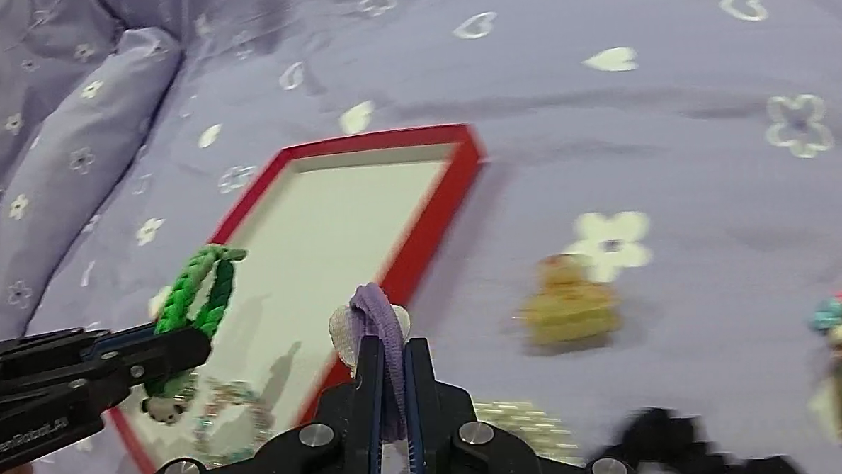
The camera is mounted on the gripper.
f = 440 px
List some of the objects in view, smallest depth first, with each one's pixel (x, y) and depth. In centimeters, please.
- yellow hair claw clip: [568, 306], 17.0 cm
- beaded bracelet: [223, 395], 26.0 cm

